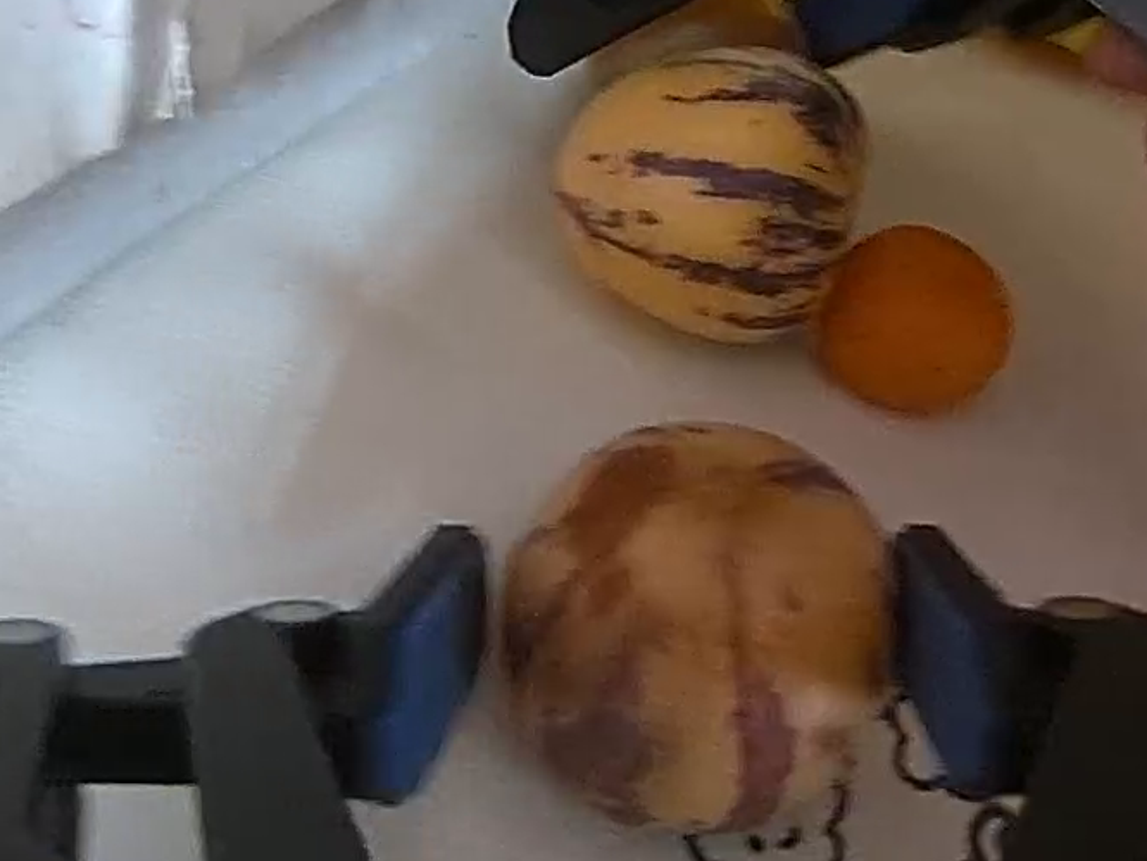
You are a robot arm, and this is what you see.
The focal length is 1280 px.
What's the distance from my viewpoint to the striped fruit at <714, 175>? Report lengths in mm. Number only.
197

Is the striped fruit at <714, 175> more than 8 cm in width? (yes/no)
No.

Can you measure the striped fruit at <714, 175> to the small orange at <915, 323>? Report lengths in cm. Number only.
4.5

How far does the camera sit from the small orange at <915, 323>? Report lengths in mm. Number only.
213

